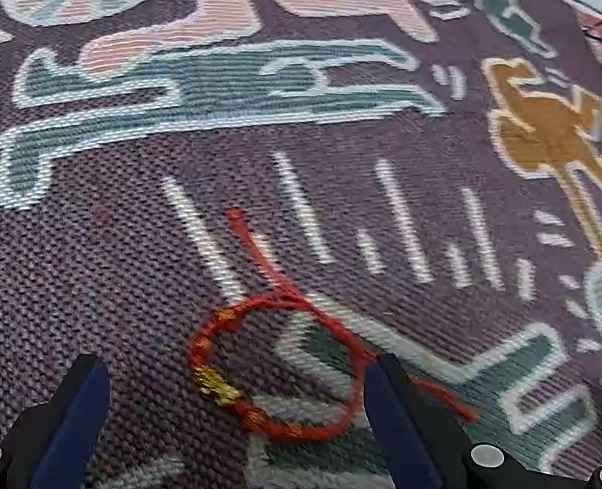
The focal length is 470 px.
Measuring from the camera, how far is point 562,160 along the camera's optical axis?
265 millimetres

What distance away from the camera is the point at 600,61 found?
38.8 cm

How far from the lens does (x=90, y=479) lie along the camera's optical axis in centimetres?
11.7

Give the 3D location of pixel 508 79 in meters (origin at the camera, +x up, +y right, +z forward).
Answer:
(0.113, 0.148, 0.294)

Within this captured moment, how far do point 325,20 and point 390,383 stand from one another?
0.236m

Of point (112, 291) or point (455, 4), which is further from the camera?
point (455, 4)

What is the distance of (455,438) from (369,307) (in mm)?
93

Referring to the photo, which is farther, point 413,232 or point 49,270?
point 413,232

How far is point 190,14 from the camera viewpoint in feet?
0.772

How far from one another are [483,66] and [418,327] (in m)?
0.209

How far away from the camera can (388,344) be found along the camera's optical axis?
16.8cm

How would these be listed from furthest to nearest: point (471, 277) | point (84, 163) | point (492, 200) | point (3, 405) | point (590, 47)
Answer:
point (590, 47) > point (492, 200) > point (471, 277) > point (84, 163) > point (3, 405)

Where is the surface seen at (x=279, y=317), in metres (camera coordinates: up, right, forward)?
(-0.025, -0.007, 0.161)

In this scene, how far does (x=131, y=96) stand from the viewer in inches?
7.61

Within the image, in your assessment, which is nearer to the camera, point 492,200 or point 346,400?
point 346,400

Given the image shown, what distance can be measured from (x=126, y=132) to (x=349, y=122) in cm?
10.4

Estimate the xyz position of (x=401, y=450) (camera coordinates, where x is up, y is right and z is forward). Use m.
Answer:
(-0.042, 0.021, 0.088)

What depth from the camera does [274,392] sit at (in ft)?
0.486

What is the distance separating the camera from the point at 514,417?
0.167 meters

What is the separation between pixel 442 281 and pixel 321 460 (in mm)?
89

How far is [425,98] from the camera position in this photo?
0.248m

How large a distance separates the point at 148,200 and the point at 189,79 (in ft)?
0.235

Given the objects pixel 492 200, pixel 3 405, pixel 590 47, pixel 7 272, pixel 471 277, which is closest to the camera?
pixel 3 405
